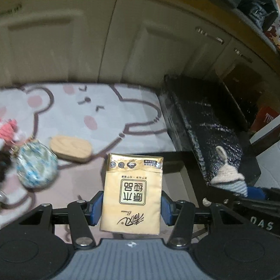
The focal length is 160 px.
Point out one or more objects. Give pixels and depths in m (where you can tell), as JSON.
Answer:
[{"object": "pink crocheted toy", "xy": [0, 129], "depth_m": 0.237}, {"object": "yellow tissue packet", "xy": [132, 193], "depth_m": 0.123}, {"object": "blue-white pouch", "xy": [36, 168], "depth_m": 0.247}, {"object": "bear-print mat", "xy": [100, 120], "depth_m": 0.370}, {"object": "doll", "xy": [229, 179]}]

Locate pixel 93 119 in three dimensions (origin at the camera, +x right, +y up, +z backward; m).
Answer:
(-0.107, 0.049, -0.367)

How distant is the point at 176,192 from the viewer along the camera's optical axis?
341mm

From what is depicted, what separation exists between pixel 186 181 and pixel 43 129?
1.134ft

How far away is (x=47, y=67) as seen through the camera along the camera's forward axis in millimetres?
336

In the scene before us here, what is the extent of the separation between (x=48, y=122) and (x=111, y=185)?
0.286 metres

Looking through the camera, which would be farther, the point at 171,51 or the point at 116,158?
the point at 171,51

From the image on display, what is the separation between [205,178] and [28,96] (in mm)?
472

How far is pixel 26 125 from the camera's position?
1.004 ft

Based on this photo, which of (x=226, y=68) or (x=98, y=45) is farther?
(x=226, y=68)

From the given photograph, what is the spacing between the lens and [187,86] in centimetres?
41.9

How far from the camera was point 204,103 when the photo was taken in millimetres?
392

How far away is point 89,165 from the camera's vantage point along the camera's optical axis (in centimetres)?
30.7

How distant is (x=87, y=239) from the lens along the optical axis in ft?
0.187

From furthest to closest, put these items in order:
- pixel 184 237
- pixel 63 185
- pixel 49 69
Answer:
pixel 49 69 > pixel 63 185 > pixel 184 237

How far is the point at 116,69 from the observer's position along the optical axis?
410mm

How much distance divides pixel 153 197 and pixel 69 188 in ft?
0.687

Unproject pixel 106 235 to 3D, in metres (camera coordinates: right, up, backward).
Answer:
(-0.058, -0.166, -0.243)
